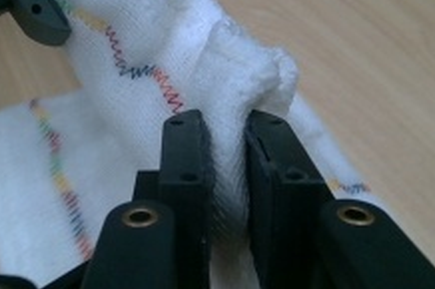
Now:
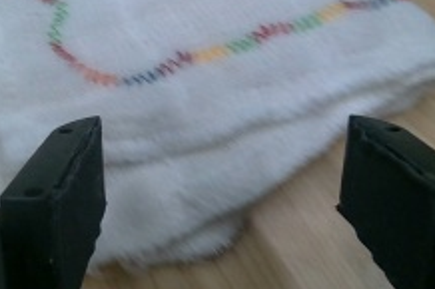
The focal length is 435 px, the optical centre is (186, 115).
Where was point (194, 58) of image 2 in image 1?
hidden
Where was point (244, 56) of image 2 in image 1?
hidden
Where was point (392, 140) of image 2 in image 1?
on the gripper
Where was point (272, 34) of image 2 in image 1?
hidden
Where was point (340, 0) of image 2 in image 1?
hidden
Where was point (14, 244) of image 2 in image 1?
on the gripper
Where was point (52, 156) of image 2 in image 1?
on the gripper
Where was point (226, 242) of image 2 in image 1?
out of view
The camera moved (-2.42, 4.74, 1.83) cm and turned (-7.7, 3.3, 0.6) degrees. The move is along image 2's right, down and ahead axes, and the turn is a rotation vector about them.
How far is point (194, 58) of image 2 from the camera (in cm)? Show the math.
In image 1: hidden, so can't triangulate
Depth ≈ 12.9 cm
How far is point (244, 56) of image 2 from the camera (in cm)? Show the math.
In image 1: hidden, so can't triangulate
Depth ≈ 13.0 cm
